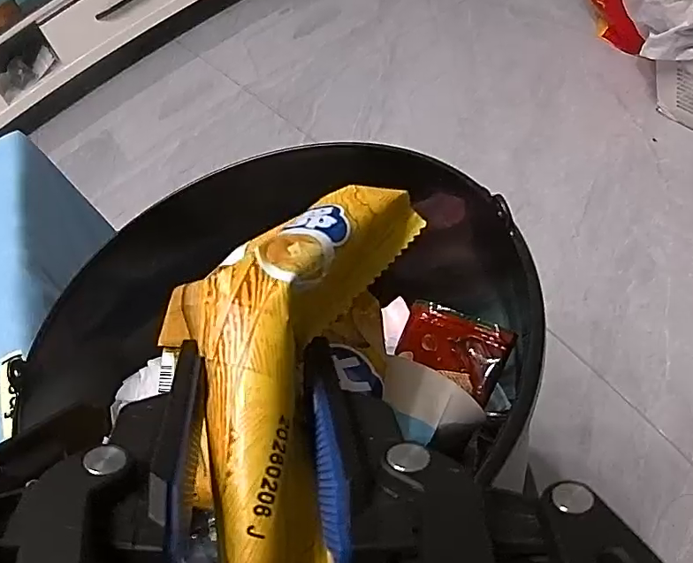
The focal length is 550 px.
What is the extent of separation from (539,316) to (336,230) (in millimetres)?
76

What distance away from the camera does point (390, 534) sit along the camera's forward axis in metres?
0.074

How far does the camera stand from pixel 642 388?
1.743ft

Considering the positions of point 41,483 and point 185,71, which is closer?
point 41,483

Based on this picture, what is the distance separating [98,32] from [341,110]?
3.372 ft

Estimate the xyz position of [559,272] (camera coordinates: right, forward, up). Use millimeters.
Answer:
(275, 662, 6)

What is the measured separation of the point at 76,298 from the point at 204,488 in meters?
0.183

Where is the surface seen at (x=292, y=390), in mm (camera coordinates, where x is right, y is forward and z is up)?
(-10, 106, -22)

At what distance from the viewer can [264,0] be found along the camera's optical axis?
1662mm

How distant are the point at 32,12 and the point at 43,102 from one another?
32.7 cm

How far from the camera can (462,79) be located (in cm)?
100.0

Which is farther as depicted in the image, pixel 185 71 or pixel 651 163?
pixel 185 71

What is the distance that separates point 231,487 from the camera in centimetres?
9.4

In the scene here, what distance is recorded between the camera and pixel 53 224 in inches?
15.12

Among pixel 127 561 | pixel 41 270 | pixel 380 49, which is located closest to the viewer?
pixel 127 561

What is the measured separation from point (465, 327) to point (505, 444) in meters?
0.079

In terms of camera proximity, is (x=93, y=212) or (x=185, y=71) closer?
(x=93, y=212)

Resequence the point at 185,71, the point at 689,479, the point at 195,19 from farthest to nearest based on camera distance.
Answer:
the point at 195,19 > the point at 185,71 > the point at 689,479

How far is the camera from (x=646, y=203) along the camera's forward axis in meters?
0.676

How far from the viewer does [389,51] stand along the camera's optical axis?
3.808 ft

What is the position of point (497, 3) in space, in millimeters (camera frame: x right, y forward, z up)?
(386, 1157, 649)

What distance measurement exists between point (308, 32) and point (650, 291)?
1142 millimetres

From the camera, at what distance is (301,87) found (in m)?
1.176
